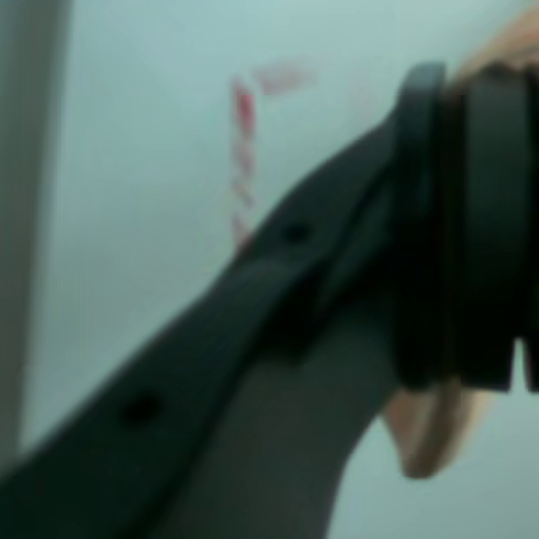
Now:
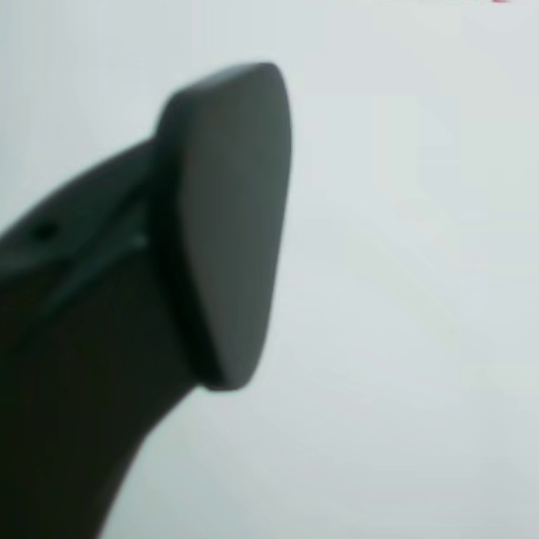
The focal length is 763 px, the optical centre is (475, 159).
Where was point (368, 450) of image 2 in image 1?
out of view
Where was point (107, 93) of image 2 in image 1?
hidden
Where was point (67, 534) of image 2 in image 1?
on the gripper
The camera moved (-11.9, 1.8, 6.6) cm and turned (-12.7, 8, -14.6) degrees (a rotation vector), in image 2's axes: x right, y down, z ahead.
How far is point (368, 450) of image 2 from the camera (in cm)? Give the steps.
Same point in image 1: out of view, so can't triangulate
Estimated depth ≈ 28.6 cm
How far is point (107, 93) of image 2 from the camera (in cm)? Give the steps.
Same point in image 1: hidden, so can't triangulate
Estimated depth ≈ 32.4 cm
